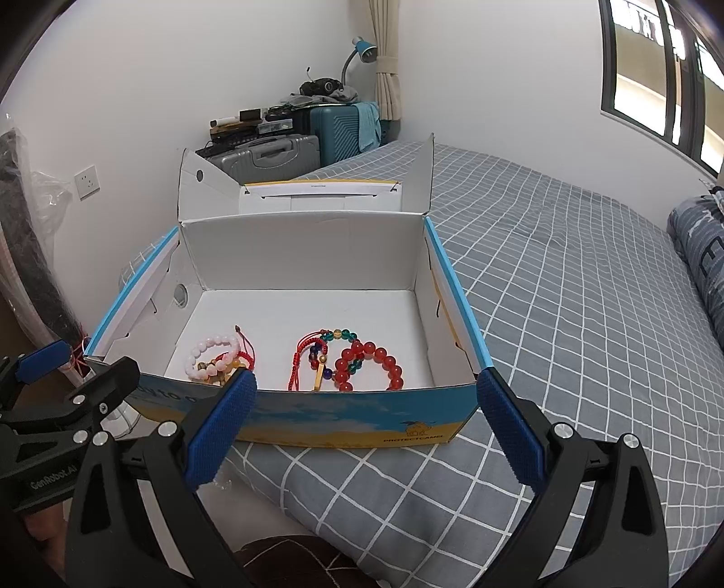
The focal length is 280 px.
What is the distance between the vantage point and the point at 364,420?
18.1cm

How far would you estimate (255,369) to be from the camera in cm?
28.8

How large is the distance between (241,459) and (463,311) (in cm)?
25.1

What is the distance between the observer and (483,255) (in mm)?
508

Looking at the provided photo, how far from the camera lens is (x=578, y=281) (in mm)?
461

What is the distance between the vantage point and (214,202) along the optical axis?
0.414 metres

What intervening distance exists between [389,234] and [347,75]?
4.472 feet

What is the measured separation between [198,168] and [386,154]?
88.9cm

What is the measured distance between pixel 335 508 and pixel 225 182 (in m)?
0.534

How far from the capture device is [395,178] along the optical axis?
0.894 metres

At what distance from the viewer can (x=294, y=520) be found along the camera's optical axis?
0.659 feet

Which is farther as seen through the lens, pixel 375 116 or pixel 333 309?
pixel 375 116

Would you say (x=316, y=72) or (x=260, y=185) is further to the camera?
(x=316, y=72)

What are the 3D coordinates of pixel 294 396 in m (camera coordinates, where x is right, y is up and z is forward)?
(-0.044, -0.061, 0.154)

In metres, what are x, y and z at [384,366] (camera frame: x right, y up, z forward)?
(0.016, -0.078, 0.296)

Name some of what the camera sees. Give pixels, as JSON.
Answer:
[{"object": "red bracelet", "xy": [369, 364]}]

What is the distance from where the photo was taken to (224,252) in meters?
0.345

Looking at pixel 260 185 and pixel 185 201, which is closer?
pixel 185 201
